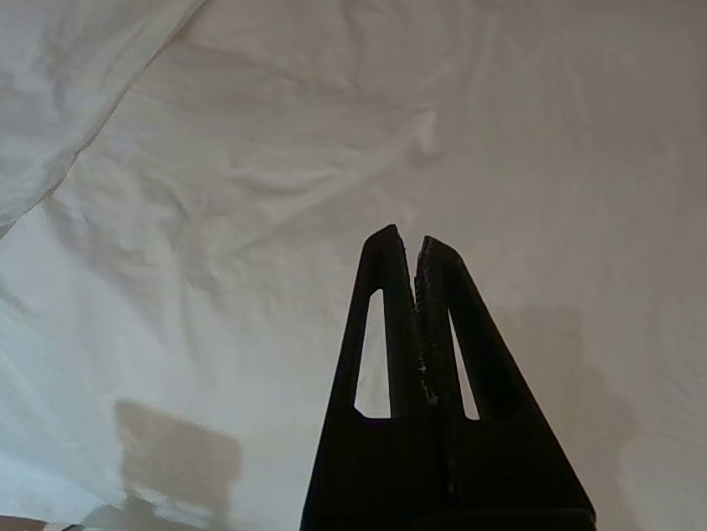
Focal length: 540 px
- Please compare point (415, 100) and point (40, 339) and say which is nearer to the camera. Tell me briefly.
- Point (40, 339) is the nearer one.
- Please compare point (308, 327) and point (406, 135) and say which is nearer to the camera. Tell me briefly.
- Point (308, 327) is the nearer one.
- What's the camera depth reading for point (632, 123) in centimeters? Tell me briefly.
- 55.0 cm or so.
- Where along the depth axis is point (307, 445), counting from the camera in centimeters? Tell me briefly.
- 49.1 cm or so.
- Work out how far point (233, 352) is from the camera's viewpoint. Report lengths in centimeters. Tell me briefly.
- Somewhere near 50.8 cm.
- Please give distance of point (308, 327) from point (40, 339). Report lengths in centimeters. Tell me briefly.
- Best guess: 26.8 cm.
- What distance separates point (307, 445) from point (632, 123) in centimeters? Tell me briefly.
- 45.8 cm
